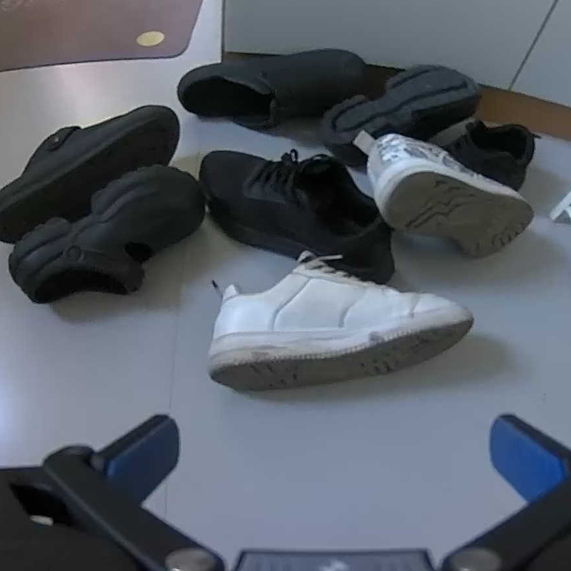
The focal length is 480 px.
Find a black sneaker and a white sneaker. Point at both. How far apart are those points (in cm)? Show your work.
Black sneaker: at (292, 205), depth ≈ 54.9 cm
White sneaker: at (324, 326), depth ≈ 49.8 cm
Offset across the image ≈ 14.3 cm
Depth offset = 54.9 - 49.8 = 5.1 cm
Total distance = sqrt(offset across the image^2 + depth offset^2) = sqrt(14.3^2 + 5.1^2) = 15.2 cm
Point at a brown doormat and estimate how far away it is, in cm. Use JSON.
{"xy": [142, 16], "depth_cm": 83.1}
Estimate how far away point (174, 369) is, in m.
0.538
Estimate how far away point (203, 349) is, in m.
0.555
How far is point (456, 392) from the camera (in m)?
0.585
